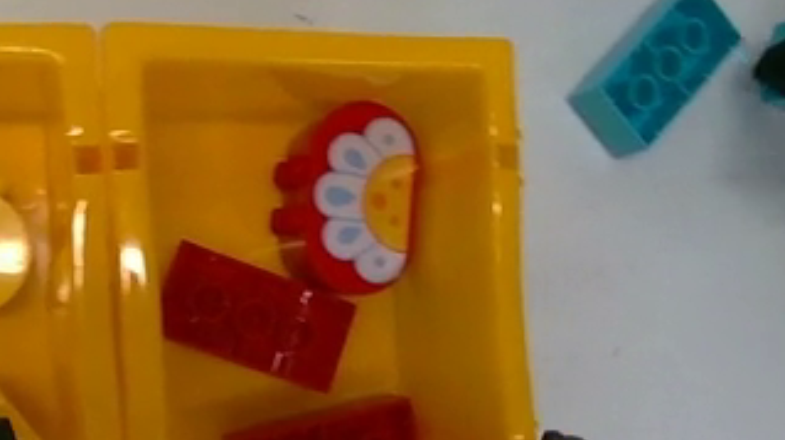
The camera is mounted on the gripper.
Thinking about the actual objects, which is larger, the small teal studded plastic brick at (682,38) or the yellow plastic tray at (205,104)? the yellow plastic tray
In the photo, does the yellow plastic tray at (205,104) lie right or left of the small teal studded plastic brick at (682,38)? left
